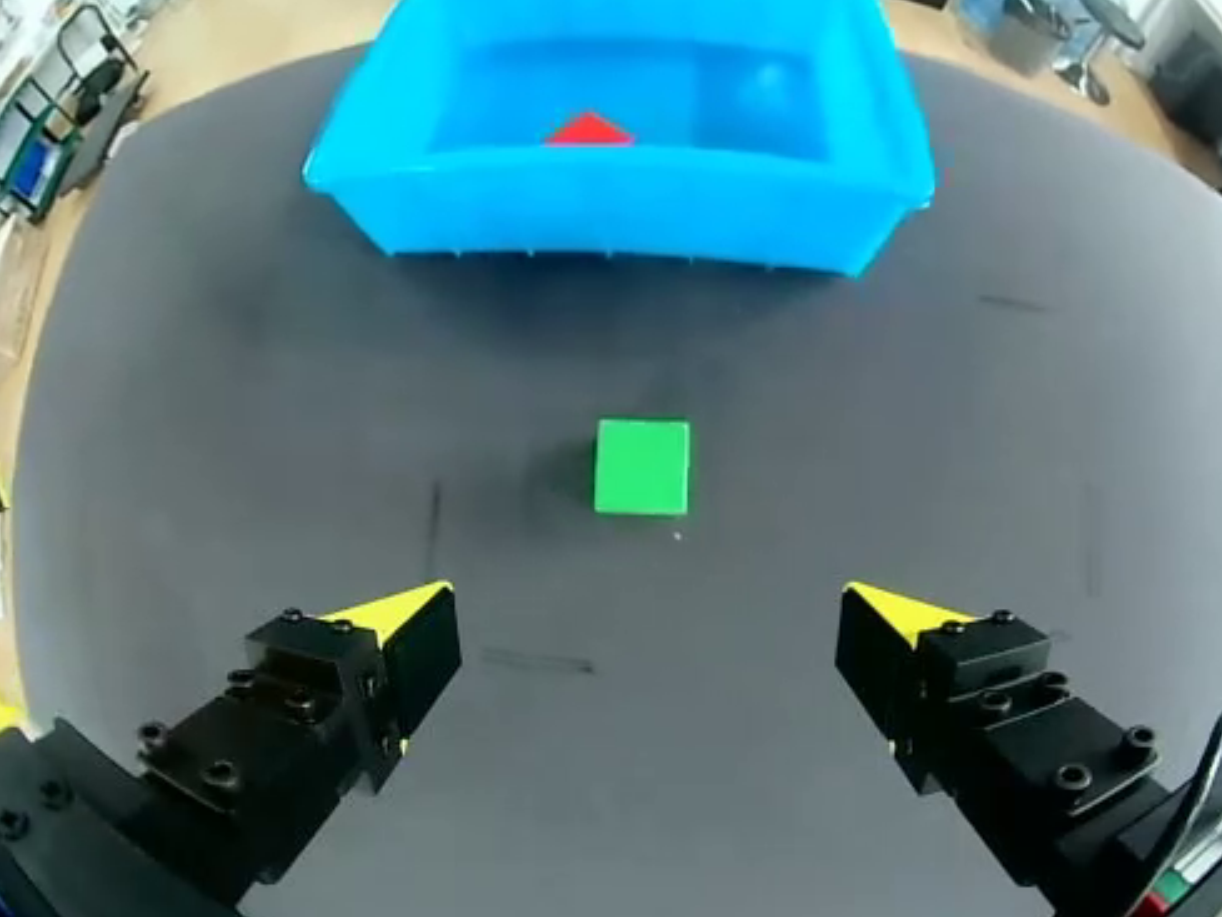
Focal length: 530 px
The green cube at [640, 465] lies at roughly 17 cm from the camera.
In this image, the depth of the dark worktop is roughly 20 cm.
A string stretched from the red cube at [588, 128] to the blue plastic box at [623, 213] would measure 5 cm.
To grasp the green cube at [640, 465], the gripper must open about 3 cm.
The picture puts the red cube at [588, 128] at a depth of 20 cm.
